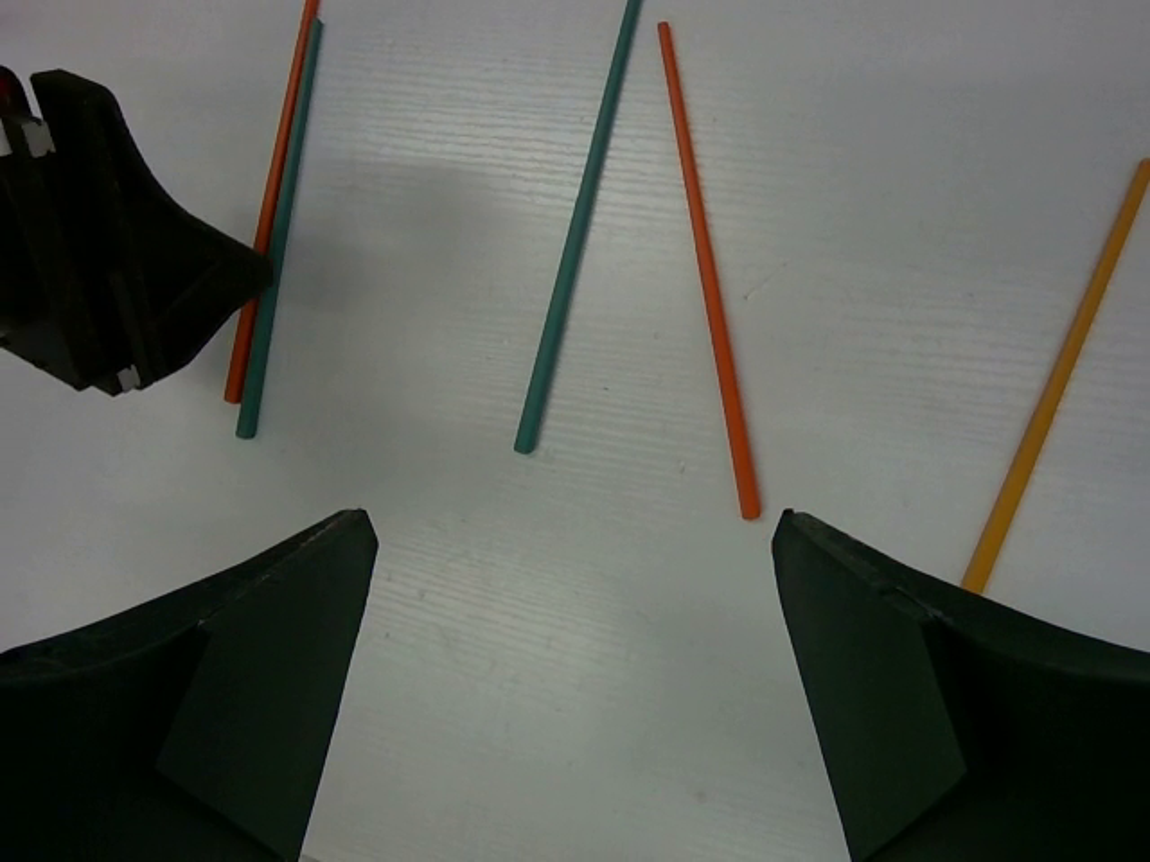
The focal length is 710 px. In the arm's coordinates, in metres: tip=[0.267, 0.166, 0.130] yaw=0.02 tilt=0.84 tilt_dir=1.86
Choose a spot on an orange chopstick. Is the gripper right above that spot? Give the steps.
Orange chopstick: pixel (721, 340)
Spot straight below the gripper: (668, 463)
Gap right in the image ≈ 0.020 m
Gap up in the image ≈ 0.046 m
Image right, in the arm's axes = (cos(yaw), sin(yaw)) = (cos(0.02), sin(0.02)) = (1.000, 0.020)
Image up, in the arm's axes = (-sin(yaw), cos(yaw)) = (-0.020, 1.000)
Move = gap right * image right + gap up * image up = 0.020 * (1.000, 0.020) + 0.046 * (-0.020, 1.000) = (0.019, 0.046) m
Goal = tip + move = (0.267, 0.166) + (0.019, 0.046) = (0.286, 0.212) m
Distance to move = sqrt(0.019^2 + 0.046^2) = 0.050 m
Lined up (within 0.02 m)? 0.050 >= 0.02, so no
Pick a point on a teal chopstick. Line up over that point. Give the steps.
Teal chopstick: pixel (584, 205)
Spot straight below the gripper: (668, 463)
Gap right in the image ≈ -0.032 m
Gap up in the image ≈ 0.100 m
Image right, in the arm's axes = (cos(yaw), sin(yaw)) = (cos(0.02), sin(0.02)) = (1.000, 0.020)
Image up, in the arm's axes = (-sin(yaw), cos(yaw)) = (-0.020, 1.000)
Move = gap right * image right + gap up * image up = -0.032 * (1.000, 0.020) + 0.100 * (-0.020, 1.000) = (-0.034, 0.099) m
Goal = tip + move = (0.267, 0.166) + (-0.034, 0.099) = (0.233, 0.265) m
Distance to move = sqrt((-0.034)^2 + 0.099^2) = 0.105 m
Lined up before the move (within 0.02 m)? 0.105 >= 0.02, so no
